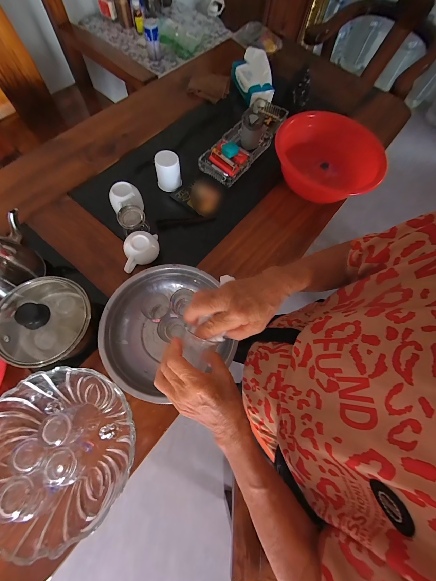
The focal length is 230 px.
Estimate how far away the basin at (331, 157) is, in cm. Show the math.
Endpoints: (277, 158), (387, 158)
Real span ≈ 31.9 cm
Span in the image = 387 - 277 = 110 px
Depth = focal length * real span / span in the image = 230 * 31.9 / 110 = 66.7 cm
